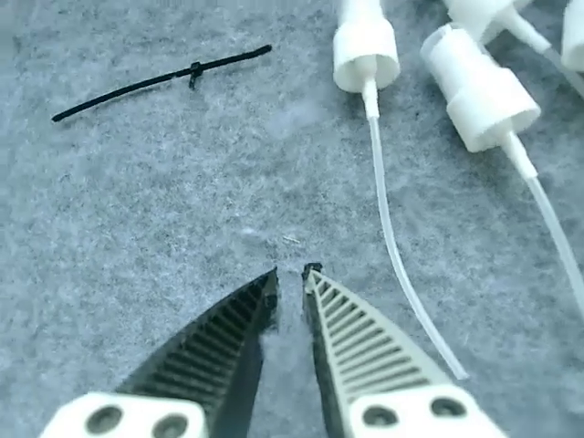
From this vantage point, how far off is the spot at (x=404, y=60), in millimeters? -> roughly 155 mm
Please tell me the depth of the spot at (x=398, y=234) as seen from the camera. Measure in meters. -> roughly 0.143 m
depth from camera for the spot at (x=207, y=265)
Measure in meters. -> roughly 0.161 m
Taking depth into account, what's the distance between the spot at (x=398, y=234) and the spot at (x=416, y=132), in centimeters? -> roughly 3.8 cm
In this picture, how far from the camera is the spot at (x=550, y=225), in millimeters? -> roughly 125 mm
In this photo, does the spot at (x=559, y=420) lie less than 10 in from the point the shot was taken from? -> yes
